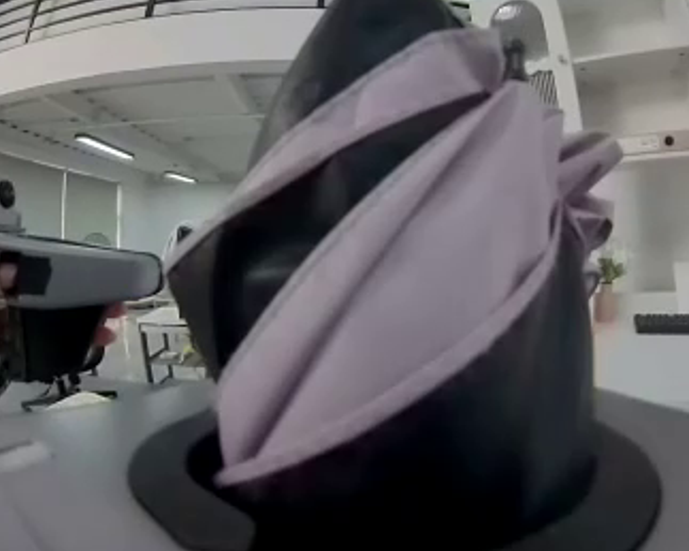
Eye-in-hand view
How far does the camera sit from the point at <154, 287>? Reply in plain English.
I'd estimate 7.1 inches.
So how far away from us is the point at <606, 255> in this picture? Reply in plain English.
Roughly 30.3 inches.
Is the point at <178, 39> less than 30 inches from the camera? Write 1 for yes and 0 for no.
0
ok so the point at <222, 48> and the point at <478, 22>, which one is further away from the camera in this shot
Reply in plain English.
That would be the point at <222, 48>.
Can you tell how far the point at <540, 50> is from the camera? Reply in plain English.
Close to 27.5 inches.
Estimate how far from the lens the point at <662, 353> is. Reply in plain English.
It's roughly 23.2 inches from the lens.
Measure the point at <178, 39> to the point at <154, 287>, straight line. Reply in plain English.
They're about 106.4 inches apart.
Between the point at <540, 50> and the point at <662, 353>, how far is it? Reply in plain English.
I'd say 36.5 inches.
